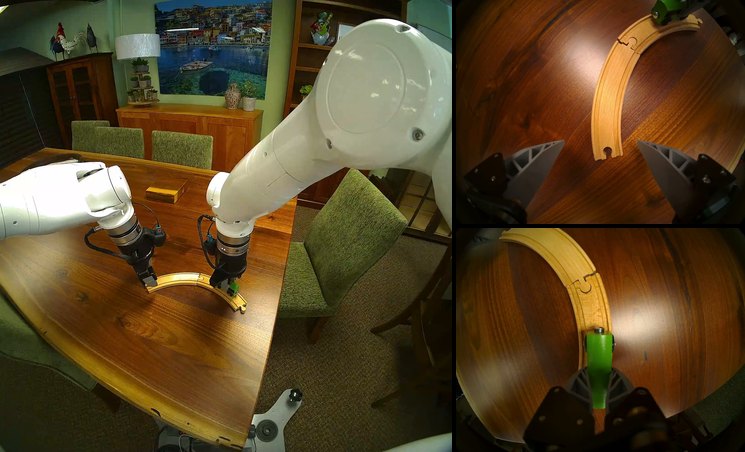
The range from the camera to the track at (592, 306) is 12.2cm.
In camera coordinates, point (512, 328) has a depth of 13.5cm.
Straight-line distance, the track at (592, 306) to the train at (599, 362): 6.3cm.
